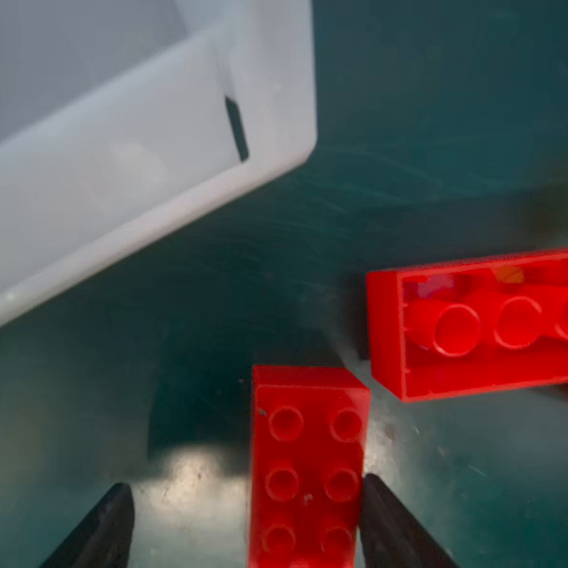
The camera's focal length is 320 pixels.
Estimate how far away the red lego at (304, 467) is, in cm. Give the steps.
True size: about 3.0 cm
Edge pixels: (251, 466), (363, 469)
Size in pixels = sqrt((363 - 251)^2 + (469 - 466)^2) = 112 px
Depth = focal length * true size / size in pixels = 320 * 3.0 / 112 = 8.6 cm
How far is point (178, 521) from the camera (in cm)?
11.1
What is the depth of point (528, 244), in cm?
10.0
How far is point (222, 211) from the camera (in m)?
0.10
